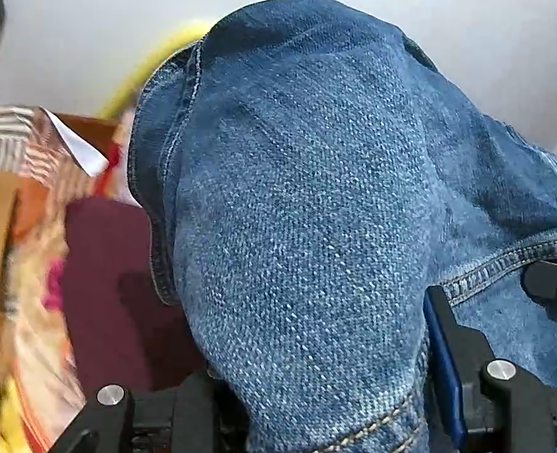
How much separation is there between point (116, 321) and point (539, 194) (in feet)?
1.06

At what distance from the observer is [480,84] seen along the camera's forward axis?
60.02 inches

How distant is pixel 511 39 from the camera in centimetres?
134.4

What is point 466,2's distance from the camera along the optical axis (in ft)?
3.99

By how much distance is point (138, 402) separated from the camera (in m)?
0.08

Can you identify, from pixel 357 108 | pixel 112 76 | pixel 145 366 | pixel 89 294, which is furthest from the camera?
pixel 112 76

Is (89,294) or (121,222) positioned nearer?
(89,294)

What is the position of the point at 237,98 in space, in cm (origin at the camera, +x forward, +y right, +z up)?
(10.8, -1.3, 3.7)

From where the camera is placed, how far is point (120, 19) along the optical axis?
113.3 centimetres

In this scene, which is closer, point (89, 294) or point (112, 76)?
point (89, 294)

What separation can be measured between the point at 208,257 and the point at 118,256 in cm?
31.1

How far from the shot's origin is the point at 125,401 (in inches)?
2.96

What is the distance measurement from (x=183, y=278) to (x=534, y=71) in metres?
2.04

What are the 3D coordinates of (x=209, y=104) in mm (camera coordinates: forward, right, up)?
(114, -23, 37)

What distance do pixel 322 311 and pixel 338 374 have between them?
13 mm

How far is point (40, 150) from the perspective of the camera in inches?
29.11

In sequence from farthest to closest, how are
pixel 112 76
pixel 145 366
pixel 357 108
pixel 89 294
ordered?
1. pixel 112 76
2. pixel 89 294
3. pixel 145 366
4. pixel 357 108

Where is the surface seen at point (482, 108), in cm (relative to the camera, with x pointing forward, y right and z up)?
(163.0, 99.2, 58.7)

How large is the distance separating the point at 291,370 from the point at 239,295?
0.77 inches

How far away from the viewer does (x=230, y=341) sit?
0.259ft

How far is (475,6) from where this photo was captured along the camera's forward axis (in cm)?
122.5

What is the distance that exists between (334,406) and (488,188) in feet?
0.41

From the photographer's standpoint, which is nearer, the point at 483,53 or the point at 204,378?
the point at 204,378
